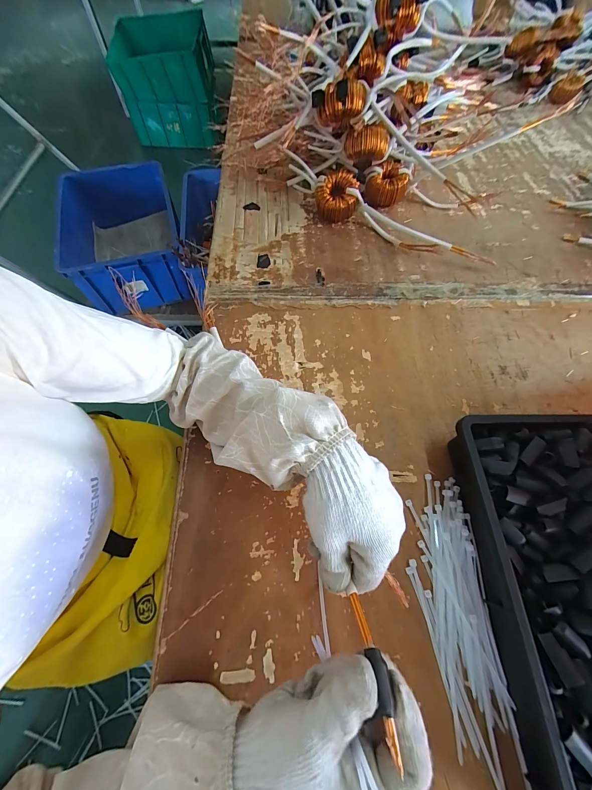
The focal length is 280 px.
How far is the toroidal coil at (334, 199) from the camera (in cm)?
53.3
